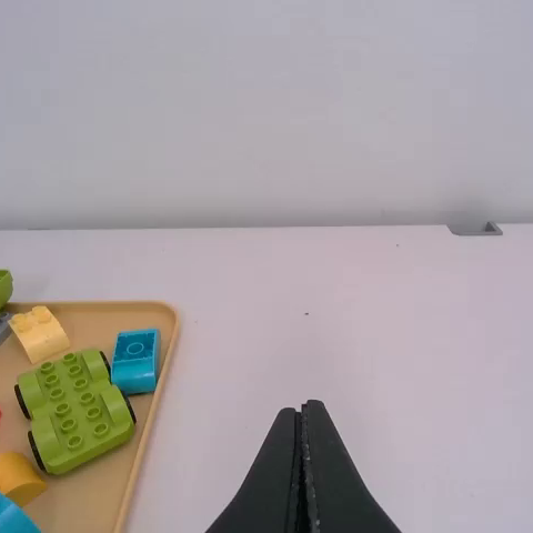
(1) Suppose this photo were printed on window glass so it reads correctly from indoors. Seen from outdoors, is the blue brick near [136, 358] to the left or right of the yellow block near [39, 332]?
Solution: left
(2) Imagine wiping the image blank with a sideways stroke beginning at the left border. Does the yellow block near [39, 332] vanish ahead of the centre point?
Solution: yes
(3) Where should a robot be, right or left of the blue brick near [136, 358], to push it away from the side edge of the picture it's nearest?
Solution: left
